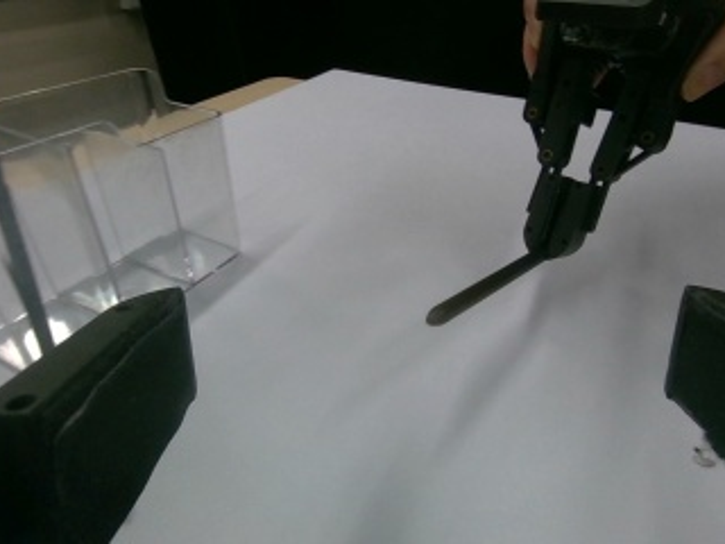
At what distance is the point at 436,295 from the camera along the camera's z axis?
0.890ft

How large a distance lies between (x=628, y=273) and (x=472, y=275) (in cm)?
9.7

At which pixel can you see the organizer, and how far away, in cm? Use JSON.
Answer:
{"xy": [128, 193], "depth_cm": 21.9}

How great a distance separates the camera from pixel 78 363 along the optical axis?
6.3cm

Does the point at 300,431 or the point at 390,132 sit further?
the point at 390,132

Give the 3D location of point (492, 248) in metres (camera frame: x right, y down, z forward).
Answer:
(0.083, -0.015, 0.311)

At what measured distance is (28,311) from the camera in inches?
7.76

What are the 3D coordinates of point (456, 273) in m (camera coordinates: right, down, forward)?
(0.056, 0.001, 0.289)

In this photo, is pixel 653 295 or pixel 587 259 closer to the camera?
pixel 653 295

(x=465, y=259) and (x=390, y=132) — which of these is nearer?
(x=465, y=259)

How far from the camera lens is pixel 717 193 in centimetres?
37.8

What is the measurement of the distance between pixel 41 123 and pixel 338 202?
18.4cm

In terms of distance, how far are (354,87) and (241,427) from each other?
0.502 meters

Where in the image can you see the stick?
[483, 291]

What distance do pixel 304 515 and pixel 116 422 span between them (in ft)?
0.405

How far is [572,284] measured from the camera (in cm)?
28.1

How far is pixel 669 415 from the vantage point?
20.5cm

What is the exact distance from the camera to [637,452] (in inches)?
7.50

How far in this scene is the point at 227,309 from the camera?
260 mm
